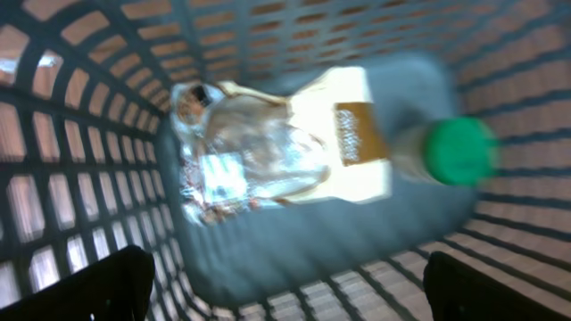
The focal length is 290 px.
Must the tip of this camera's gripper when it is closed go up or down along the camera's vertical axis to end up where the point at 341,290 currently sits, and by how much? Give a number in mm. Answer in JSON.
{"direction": "down", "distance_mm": 97}

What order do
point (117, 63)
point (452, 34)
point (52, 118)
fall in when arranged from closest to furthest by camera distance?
1. point (52, 118)
2. point (117, 63)
3. point (452, 34)

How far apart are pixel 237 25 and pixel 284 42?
0.052 m

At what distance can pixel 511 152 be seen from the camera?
307mm

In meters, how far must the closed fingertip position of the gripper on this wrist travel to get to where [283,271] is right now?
0.247

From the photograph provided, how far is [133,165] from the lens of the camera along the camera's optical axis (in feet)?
0.794

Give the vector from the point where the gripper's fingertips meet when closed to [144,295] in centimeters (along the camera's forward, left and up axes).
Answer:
(0.1, 4.7, -1.2)

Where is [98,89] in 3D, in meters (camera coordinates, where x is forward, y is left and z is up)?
(0.193, 0.126, 0.048)

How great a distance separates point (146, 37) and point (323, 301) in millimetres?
270

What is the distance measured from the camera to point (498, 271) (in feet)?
0.868

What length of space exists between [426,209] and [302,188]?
6.29 inches

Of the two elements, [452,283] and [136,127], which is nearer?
[452,283]

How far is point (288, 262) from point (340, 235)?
67mm

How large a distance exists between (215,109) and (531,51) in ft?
0.993

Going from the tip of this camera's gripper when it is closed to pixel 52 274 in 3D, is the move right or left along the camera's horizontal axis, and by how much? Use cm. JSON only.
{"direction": "left", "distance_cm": 10.7}

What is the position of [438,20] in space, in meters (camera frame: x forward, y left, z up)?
(0.279, -0.148, 0.136)

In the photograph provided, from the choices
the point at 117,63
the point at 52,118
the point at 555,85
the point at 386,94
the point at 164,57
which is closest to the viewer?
the point at 52,118

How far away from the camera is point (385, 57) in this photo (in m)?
0.338

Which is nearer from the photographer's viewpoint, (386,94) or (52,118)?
(52,118)

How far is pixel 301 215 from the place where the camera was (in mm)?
331

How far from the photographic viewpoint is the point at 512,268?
0.262 meters

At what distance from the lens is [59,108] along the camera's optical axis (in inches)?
6.32

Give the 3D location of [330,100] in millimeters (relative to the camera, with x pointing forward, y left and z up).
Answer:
(305, -46, 64)

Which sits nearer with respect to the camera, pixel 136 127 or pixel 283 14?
pixel 283 14

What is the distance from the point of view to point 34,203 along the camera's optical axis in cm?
13.1

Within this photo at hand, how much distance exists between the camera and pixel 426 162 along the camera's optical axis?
0.280m

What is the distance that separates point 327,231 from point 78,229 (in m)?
0.244
